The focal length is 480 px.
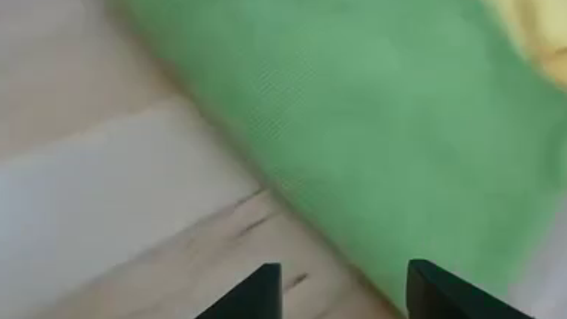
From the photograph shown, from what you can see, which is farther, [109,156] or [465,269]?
[465,269]

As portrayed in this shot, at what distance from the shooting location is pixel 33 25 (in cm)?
15.2

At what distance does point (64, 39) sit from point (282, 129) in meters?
0.080

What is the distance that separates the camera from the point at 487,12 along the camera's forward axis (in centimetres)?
26.3

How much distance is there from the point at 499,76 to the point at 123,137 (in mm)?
194

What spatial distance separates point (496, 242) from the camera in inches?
8.85

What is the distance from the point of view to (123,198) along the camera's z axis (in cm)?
15.4

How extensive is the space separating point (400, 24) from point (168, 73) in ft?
0.385

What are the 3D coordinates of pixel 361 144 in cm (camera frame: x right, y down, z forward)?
(3.3, -0.6, 20.5)

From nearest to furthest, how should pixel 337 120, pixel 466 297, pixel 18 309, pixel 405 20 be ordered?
pixel 466 297 → pixel 18 309 → pixel 337 120 → pixel 405 20

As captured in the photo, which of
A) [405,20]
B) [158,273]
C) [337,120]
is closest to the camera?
[158,273]

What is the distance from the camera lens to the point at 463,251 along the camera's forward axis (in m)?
0.212

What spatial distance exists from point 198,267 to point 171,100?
58mm

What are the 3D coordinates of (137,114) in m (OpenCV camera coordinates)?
(-0.048, -0.014, 0.163)

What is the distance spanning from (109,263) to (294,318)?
0.069m

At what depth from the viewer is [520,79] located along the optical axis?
0.860 feet

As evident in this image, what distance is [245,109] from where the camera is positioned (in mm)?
182

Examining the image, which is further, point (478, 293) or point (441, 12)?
point (441, 12)

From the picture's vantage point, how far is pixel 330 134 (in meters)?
0.199

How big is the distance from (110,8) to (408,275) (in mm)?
130

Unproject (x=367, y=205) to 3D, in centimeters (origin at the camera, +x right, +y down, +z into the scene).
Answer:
(3.4, 1.9, 19.4)

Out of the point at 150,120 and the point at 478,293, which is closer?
the point at 478,293

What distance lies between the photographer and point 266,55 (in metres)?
0.192
